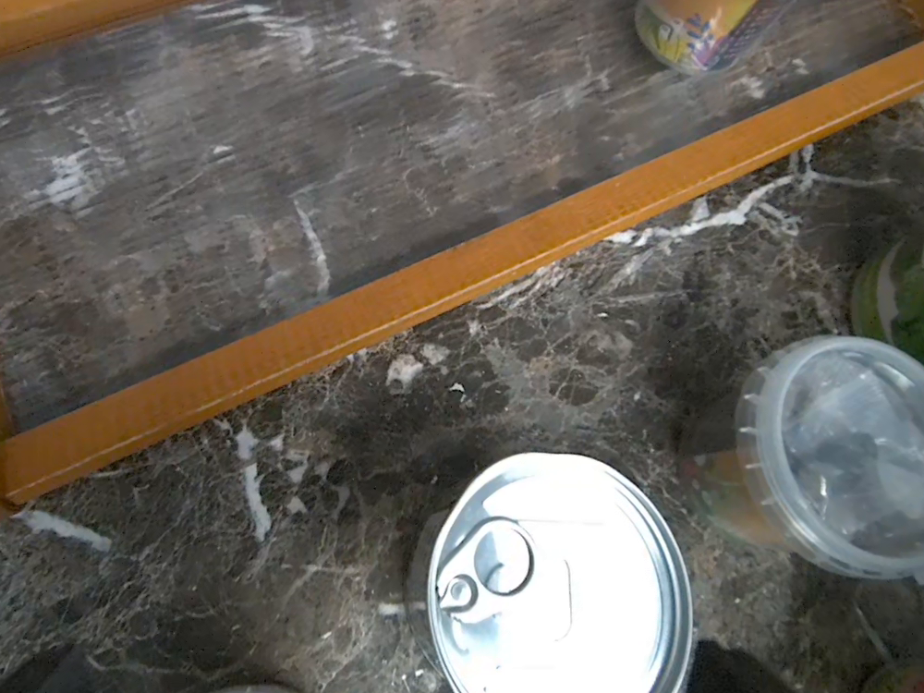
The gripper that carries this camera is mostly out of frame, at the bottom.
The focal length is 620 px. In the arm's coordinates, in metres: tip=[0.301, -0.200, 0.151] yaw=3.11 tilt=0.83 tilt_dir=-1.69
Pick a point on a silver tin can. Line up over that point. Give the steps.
Silver tin can: pixel (552, 578)
Where the gripper would land: (358, 619)
Gap right in the picture ≈ 0.052 m
Gap up in the picture ≈ 0.013 m
Picture right, in the arm's axes = (cos(yaw), sin(yaw)) = (cos(3.11), sin(3.11)) = (-1.000, 0.032)
Picture up, in the arm's axes = (-sin(yaw), cos(yaw)) = (-0.032, -1.000)
Move = gap right × picture right + gap up × picture up = 0.052 × (-1.000, 0.032) + 0.013 × (-0.032, -1.000) = (-0.052, -0.011) m
New position = tip + move = (0.301, -0.200) + (-0.052, -0.011) = (0.249, -0.211) m
Length of the move = √((-0.052)² + (-0.011)²) = 0.053 m
Already lined up (within 0.02 m)? 0.053 ≥ 0.02, so no
